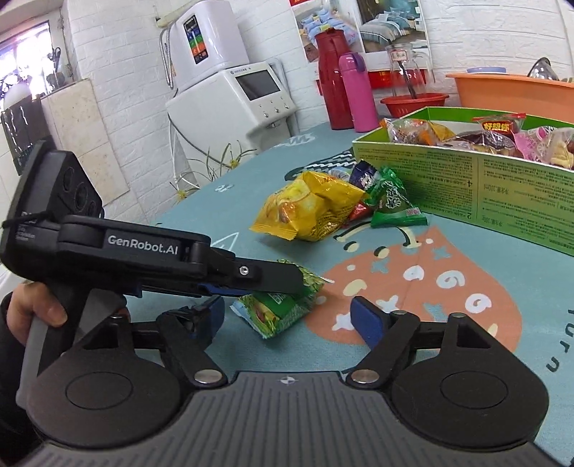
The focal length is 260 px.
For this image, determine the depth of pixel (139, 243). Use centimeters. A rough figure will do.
10 cm
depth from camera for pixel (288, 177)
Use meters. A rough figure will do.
0.43 m
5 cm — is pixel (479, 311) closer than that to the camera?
nope
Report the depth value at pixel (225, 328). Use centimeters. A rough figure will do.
19 cm
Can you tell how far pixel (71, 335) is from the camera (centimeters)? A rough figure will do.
11 cm
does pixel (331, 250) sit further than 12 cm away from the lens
yep
